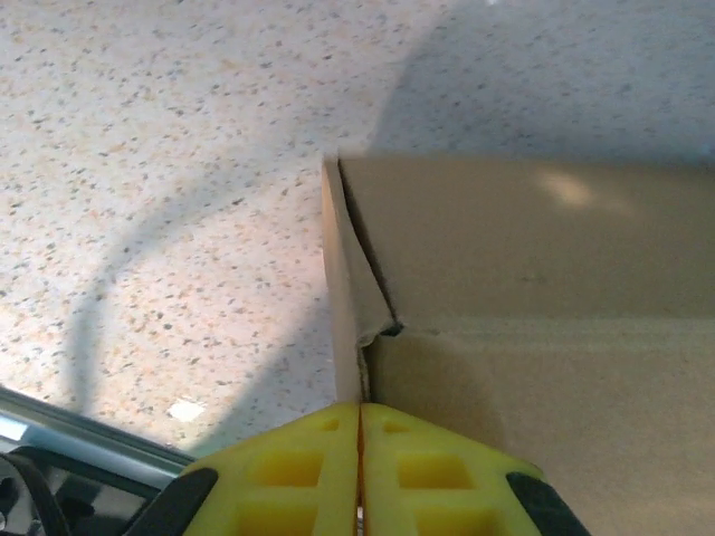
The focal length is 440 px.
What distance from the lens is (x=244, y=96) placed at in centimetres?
24.2

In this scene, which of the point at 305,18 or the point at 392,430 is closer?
the point at 392,430

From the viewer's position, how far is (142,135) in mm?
236

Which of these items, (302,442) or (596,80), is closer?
(302,442)

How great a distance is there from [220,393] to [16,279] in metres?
0.123

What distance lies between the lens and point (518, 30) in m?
0.261

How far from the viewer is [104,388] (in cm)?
22.7

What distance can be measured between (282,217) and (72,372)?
0.137 metres

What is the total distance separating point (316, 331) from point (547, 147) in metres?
0.175

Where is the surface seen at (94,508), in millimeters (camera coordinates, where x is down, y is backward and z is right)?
(123, -219, -134)

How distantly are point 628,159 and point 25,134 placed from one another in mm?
346

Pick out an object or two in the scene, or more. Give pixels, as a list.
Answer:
- box (536, 257)

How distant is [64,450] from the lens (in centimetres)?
22.2

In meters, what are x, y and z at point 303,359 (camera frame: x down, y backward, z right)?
(0.050, -0.239, -0.030)

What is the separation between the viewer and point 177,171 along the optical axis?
0.237 m

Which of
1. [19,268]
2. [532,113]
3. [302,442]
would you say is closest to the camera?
[302,442]

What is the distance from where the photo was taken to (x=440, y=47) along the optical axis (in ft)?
0.838

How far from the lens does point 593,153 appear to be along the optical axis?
0.263 metres
